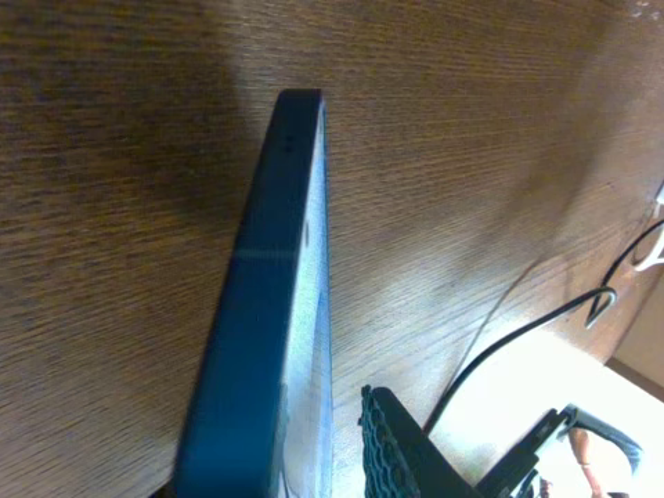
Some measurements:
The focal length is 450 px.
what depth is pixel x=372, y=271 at Estimated at 15.8 cm.
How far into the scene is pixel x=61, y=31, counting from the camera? About 7.0 cm.
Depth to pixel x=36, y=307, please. Around 8.6 cm.
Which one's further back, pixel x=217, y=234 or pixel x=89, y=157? I'd go with pixel x=217, y=234.
